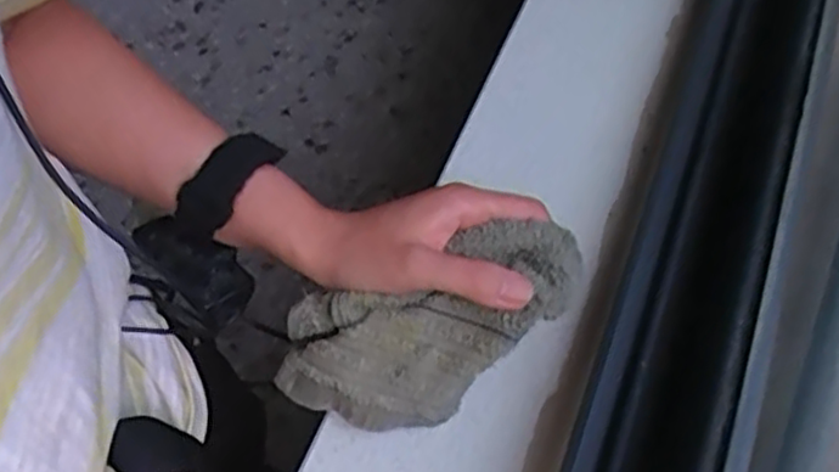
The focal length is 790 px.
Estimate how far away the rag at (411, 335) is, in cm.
39.0
